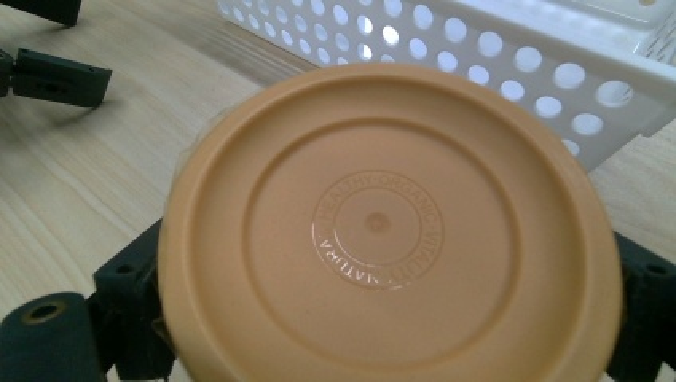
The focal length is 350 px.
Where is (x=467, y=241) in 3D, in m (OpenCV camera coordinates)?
(0.026, 0.010, 0.070)

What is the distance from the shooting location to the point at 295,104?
79mm

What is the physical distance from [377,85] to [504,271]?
49 mm

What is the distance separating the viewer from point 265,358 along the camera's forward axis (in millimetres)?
57

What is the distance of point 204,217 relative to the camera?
2.67 inches

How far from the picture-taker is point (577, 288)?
6.2 cm

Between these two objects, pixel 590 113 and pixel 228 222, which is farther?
pixel 590 113

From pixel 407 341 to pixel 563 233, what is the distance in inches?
1.46

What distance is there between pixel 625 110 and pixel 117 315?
0.494 ft

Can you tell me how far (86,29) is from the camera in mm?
248

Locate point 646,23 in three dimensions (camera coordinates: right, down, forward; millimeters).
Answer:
(192, -104, 214)

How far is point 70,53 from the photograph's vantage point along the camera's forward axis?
0.234 meters

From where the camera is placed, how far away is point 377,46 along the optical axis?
16.3cm

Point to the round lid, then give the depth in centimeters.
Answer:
(383, 231), 7.1 centimeters

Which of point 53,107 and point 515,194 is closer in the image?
point 515,194

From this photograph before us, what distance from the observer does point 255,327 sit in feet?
0.197

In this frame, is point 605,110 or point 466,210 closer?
point 466,210

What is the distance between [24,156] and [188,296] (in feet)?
0.644
